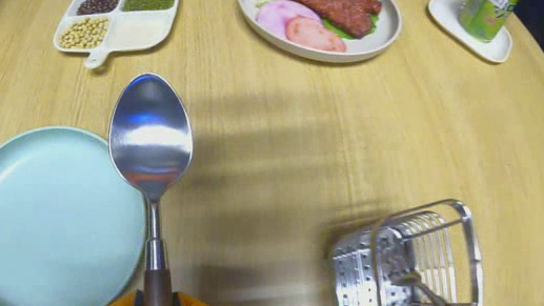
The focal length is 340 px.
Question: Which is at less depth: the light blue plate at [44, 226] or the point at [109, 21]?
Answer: the light blue plate at [44, 226]

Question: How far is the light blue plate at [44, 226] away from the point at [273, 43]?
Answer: 31.7 centimeters

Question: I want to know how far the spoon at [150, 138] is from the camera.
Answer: 14.8 centimeters

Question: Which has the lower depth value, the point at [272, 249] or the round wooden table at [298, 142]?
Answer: the point at [272, 249]

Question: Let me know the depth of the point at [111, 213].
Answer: 27.0 centimeters

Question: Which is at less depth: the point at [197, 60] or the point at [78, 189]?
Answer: the point at [78, 189]

